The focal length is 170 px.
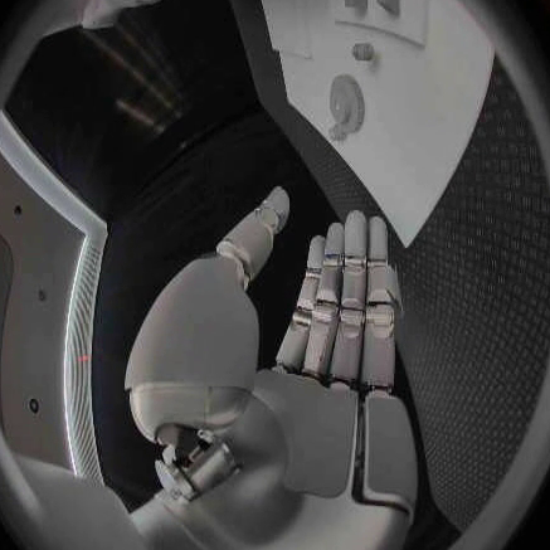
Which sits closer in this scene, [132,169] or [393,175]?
[393,175]

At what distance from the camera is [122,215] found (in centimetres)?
139.9

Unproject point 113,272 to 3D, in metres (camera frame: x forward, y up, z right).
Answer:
(1.163, 0.014, -1.485)

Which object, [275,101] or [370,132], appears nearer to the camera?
[370,132]

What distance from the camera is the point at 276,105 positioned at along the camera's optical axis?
0.487 metres

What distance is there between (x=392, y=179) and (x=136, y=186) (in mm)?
2141

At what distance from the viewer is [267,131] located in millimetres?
1393

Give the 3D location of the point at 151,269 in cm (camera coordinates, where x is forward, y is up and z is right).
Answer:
(110.1, 2.9, -93.3)

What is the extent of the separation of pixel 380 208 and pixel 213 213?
46.10 inches

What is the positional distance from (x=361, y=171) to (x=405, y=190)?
87 millimetres

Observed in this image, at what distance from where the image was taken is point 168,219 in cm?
123.4

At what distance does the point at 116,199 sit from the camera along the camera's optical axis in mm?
1275

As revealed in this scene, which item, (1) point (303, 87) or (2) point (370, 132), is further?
(1) point (303, 87)

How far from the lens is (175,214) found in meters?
1.234

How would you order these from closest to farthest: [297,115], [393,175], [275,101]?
[393,175], [297,115], [275,101]

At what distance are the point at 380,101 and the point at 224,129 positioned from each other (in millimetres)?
1828

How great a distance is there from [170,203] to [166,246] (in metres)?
0.374

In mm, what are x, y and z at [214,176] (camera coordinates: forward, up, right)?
(1301, 663, -504)

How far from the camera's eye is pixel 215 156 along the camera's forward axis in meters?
1.388

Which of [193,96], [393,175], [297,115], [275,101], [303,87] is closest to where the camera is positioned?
[393,175]

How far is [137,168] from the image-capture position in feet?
4.063

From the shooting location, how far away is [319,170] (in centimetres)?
39.6

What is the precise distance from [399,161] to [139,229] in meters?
1.808
